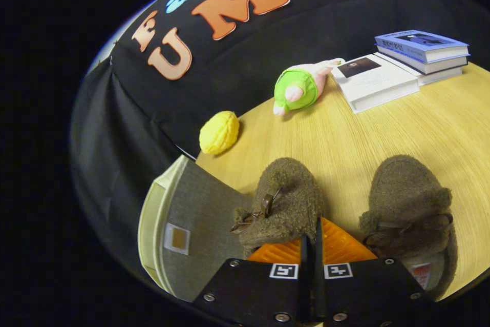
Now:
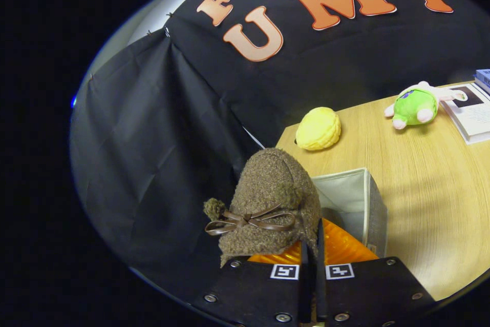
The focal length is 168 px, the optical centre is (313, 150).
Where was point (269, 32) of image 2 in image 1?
[180, 50]
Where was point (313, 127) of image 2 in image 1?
[209, 131]
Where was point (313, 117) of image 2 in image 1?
[210, 122]
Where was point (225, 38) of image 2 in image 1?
[149, 61]
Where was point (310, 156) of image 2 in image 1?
[217, 159]
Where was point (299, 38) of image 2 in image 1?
[204, 50]
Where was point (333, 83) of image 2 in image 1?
[237, 87]
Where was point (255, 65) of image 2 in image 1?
[174, 83]
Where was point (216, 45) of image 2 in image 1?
[143, 69]
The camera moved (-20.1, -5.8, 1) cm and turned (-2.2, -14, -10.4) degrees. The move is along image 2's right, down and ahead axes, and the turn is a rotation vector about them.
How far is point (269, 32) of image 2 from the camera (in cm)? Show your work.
Same point in image 1: (180, 50)
Lens distortion: too large to triangulate
Depth ≈ 55.3 cm
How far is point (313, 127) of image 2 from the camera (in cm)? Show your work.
Same point in image 1: (209, 131)
Lens distortion: too large to triangulate
Depth ≈ 53.1 cm
